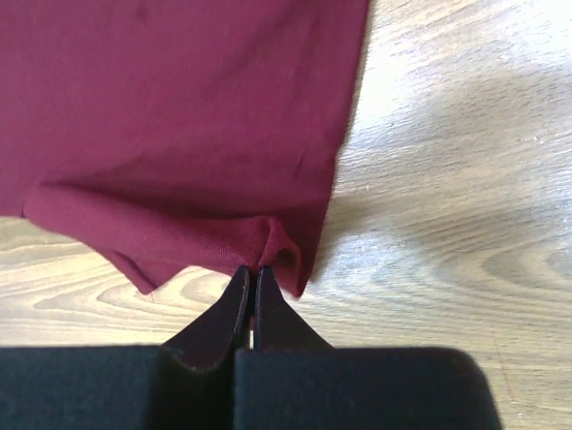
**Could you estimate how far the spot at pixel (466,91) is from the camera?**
About 15.1 centimeters

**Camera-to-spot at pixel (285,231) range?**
About 19.1 centimeters

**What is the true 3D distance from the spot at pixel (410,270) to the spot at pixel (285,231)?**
About 5.9 centimeters

